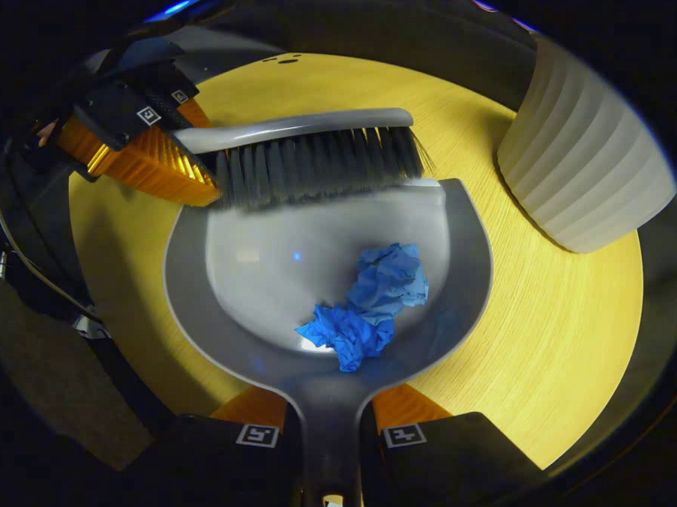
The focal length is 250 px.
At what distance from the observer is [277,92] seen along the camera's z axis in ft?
0.929

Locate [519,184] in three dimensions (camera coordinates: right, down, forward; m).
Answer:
(0.174, -0.076, 0.172)

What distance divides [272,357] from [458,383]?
0.123m

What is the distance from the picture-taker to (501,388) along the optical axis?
0.116 meters

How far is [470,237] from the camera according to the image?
14.6cm

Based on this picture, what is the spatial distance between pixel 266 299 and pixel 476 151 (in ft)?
0.893

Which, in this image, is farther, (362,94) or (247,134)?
(362,94)

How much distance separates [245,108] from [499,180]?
33.9 cm

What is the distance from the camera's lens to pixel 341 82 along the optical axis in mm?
298

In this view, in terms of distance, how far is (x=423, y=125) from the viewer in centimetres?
23.4

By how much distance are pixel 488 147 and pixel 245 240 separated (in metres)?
0.290

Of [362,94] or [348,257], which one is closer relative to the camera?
[348,257]

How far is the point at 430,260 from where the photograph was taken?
0.527ft

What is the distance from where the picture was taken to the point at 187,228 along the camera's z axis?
0.146m

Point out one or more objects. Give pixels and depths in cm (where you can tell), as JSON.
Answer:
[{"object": "bin", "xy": [584, 159]}, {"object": "grey dustpan", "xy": [266, 265], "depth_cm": 16.1}]

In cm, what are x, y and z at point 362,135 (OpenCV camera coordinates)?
(1.6, -8.5, 13.5)

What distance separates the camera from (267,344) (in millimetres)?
139

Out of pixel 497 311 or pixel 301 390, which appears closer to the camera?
pixel 301 390
